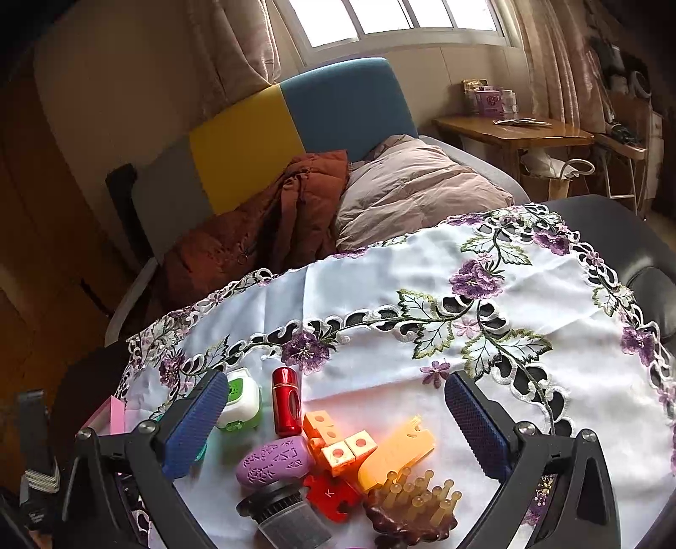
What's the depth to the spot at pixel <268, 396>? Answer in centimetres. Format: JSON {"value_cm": 26}
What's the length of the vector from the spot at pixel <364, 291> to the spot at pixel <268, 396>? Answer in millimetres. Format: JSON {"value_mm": 168}
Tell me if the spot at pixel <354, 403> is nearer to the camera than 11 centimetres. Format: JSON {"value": false}
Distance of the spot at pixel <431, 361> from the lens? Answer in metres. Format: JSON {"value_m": 0.23}
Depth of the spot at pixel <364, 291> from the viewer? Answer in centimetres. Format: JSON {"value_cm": 32}
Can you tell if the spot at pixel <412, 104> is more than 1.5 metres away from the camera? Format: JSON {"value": false}
